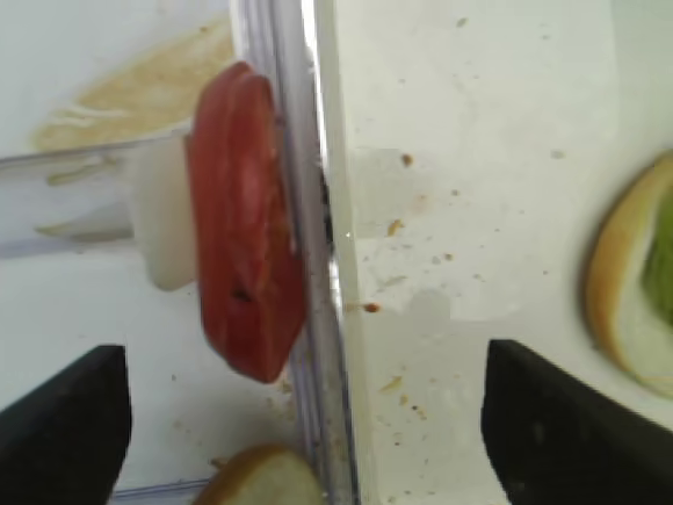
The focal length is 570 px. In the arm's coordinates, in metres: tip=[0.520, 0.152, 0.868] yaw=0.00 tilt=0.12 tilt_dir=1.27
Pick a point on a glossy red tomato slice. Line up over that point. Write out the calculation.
Glossy red tomato slice: pixel (244, 273)
Going straight down, the gripper lands at: (298, 300)
Error right in the picture ≈ -0.015 m
Error up in the picture ≈ 0.015 m
Picture right, in the arm's axes = (cos(yaw), sin(yaw)) = (cos(0.00), sin(0.00)) = (1.000, 0.000)
Picture up, in the arm's axes = (-sin(yaw), cos(yaw)) = (0.000, 1.000)
Move = error right × picture right + error up × picture up = -0.015 × (1.000, 0.000) + 0.015 × (0.000, 1.000) = (-0.015, 0.015) m
Target = tip + move = (0.520, 0.152) + (-0.015, 0.015) = (0.505, 0.167) m
Length of the move = √((-0.015)² + 0.015²) = 0.021 m
Lined up before the move (within 0.02 m)? 0.021 ≥ 0.02, so no
